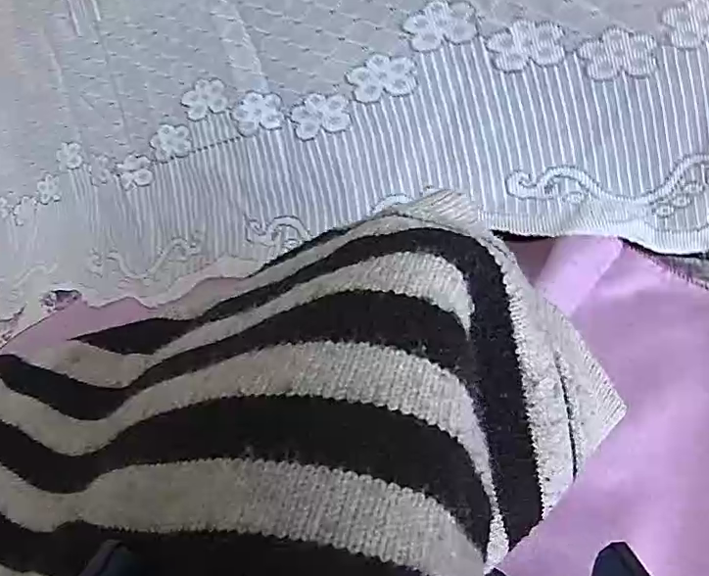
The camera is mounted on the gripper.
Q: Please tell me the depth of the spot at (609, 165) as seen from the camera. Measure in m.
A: About 0.392 metres from the camera.
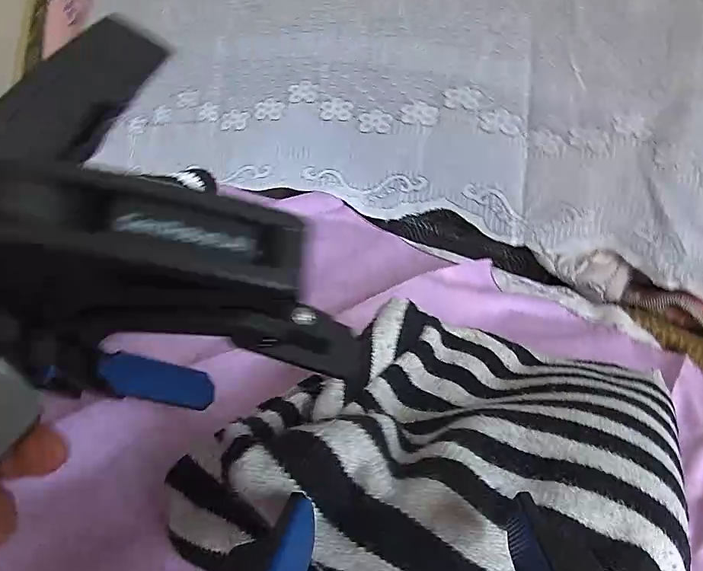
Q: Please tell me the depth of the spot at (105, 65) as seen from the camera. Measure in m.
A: About 0.115 metres from the camera.
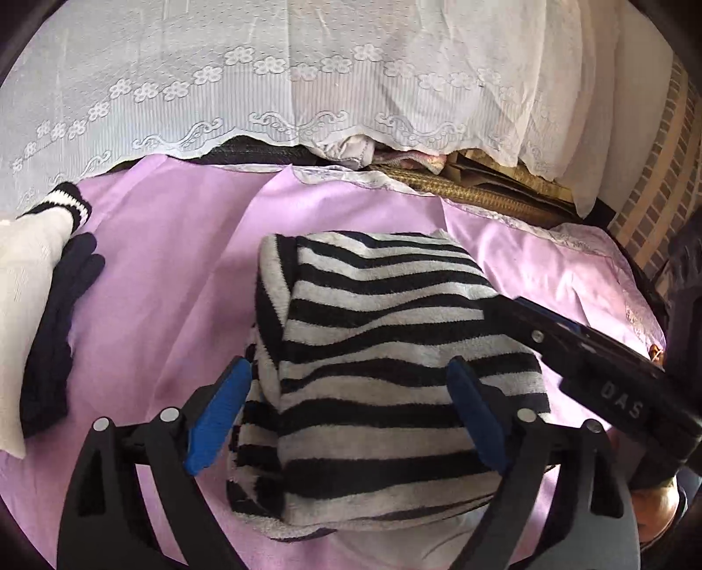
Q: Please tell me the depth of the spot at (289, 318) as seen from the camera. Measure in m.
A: About 0.152 metres from the camera.
